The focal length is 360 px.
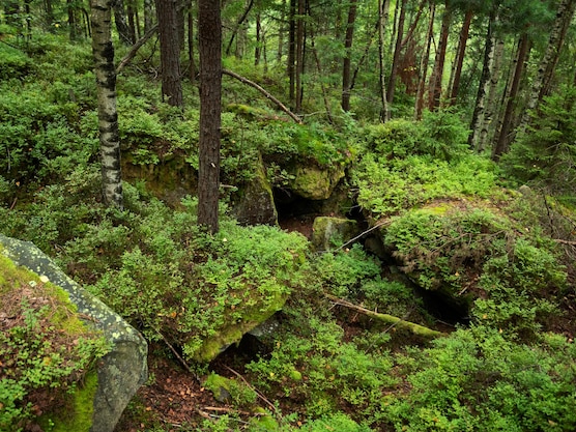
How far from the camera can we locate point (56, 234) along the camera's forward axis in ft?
18.0

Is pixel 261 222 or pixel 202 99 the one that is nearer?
pixel 202 99

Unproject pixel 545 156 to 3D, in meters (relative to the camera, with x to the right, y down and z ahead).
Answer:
(6.80, -1.56, 9.77)

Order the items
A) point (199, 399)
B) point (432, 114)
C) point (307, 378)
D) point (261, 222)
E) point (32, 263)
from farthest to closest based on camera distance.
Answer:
point (432, 114) → point (261, 222) → point (307, 378) → point (199, 399) → point (32, 263)

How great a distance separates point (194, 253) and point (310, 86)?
13069 millimetres

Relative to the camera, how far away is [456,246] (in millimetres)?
7581

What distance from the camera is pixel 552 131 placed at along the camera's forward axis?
31.9 ft

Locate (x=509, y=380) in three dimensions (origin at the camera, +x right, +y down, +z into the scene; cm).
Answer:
(278, 207, 463)

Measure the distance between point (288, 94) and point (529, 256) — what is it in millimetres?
12461

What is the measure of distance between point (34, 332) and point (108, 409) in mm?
1001

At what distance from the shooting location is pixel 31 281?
3.48 metres

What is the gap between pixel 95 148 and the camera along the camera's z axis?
7213 mm

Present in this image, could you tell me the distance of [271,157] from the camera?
9.45 metres

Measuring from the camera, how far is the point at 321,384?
547 centimetres

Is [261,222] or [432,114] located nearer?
[261,222]

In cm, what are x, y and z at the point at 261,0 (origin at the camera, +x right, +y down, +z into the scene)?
(-90, -722, 1201)

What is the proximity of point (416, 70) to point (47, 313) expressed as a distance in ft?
69.6

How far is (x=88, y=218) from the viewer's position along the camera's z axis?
19.7 feet

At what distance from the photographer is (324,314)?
704 cm

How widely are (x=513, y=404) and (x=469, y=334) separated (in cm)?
180

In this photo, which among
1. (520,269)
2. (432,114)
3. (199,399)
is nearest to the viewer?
(199,399)

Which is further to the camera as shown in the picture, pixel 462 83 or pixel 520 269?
pixel 462 83

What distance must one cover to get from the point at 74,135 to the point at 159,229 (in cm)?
319
